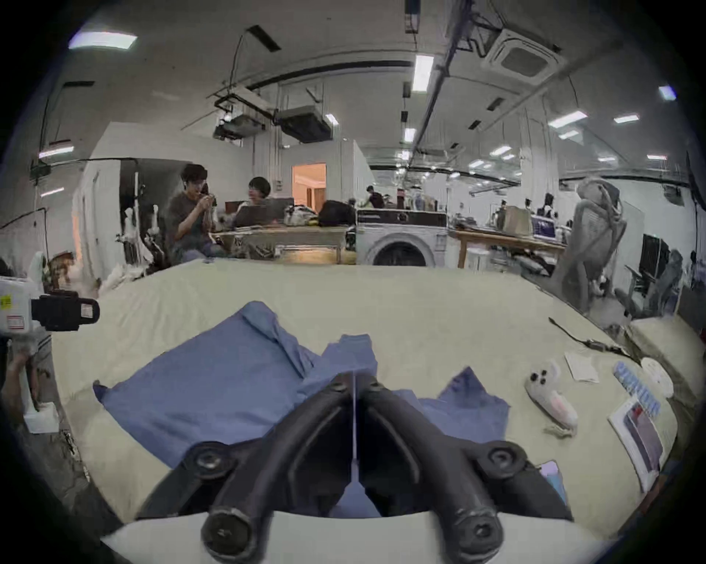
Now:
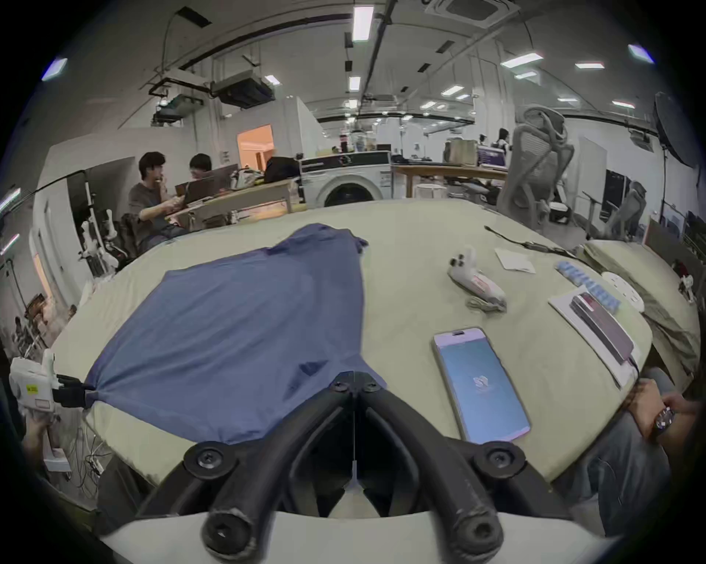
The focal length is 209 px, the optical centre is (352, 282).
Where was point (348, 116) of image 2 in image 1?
[398, 166]
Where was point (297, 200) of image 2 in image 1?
[343, 247]
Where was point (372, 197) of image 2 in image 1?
[424, 261]
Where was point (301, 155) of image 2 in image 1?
[353, 201]
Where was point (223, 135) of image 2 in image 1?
[279, 164]
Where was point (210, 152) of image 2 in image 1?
[267, 178]
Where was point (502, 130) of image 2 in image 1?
[548, 195]
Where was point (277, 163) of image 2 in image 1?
[333, 207]
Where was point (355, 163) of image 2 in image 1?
[412, 222]
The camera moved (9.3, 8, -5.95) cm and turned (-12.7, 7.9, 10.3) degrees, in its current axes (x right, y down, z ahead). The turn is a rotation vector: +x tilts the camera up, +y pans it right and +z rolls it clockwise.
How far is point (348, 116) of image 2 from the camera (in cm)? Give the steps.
In image 1: (398, 166)
Lens distortion: too large to triangulate
Depth by eye: about 617.3 cm
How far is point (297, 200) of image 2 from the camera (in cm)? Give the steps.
In image 1: (343, 247)
Lens distortion: small
With the camera's turn undone = (343, 247) rotated by (12.7, -7.9, -10.3) degrees = (301, 201)
Parallax in x = 301 - 297 = 4 px, too small to triangulate
Depth by eye: about 136.3 cm
